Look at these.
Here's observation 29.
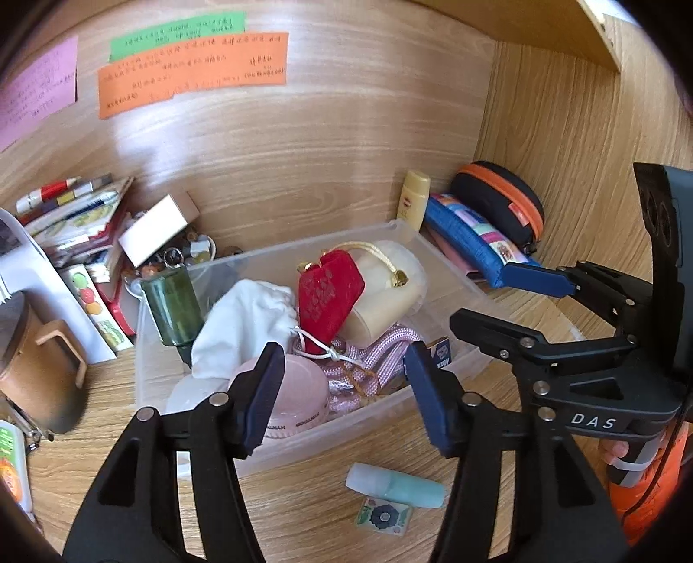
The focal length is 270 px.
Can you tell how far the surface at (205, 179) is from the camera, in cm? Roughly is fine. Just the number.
25
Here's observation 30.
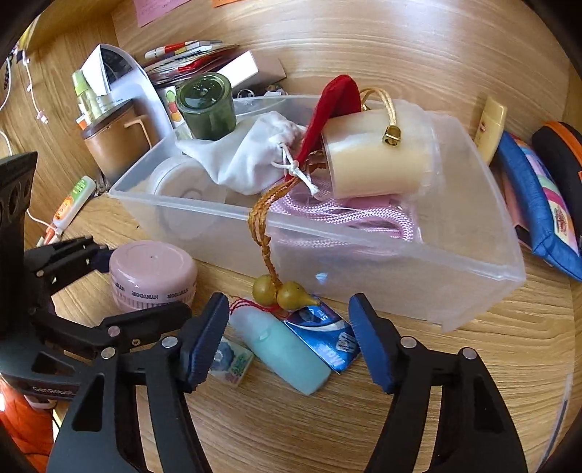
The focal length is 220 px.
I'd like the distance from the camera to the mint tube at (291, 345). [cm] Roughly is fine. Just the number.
12
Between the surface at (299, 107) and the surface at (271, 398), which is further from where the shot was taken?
surface at (299, 107)
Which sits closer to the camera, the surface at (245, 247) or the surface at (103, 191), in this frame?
surface at (245, 247)
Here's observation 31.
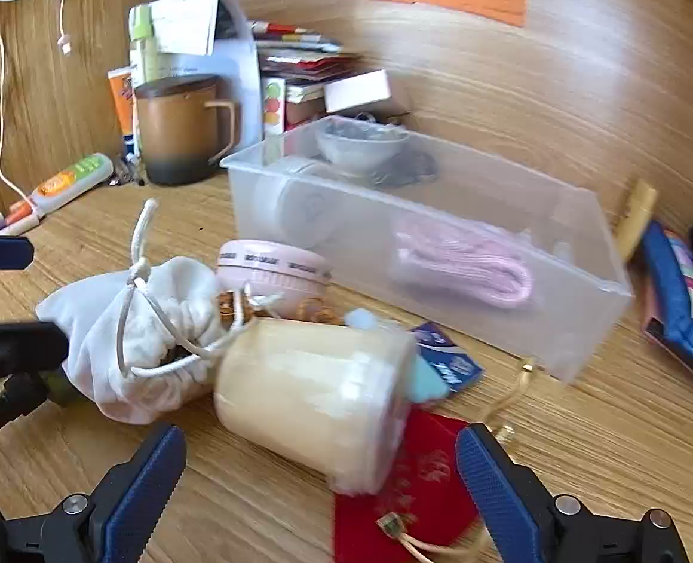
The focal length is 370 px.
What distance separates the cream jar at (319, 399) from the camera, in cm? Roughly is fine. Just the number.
11
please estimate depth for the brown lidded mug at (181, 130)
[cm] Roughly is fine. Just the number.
32
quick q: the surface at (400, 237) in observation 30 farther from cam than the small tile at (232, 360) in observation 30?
yes
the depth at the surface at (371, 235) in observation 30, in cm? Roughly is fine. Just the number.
8
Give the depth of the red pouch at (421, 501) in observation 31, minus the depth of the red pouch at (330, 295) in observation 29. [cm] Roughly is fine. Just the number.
-5
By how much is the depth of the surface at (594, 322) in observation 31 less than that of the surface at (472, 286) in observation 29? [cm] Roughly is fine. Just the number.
3
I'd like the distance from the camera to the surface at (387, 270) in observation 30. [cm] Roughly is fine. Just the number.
9
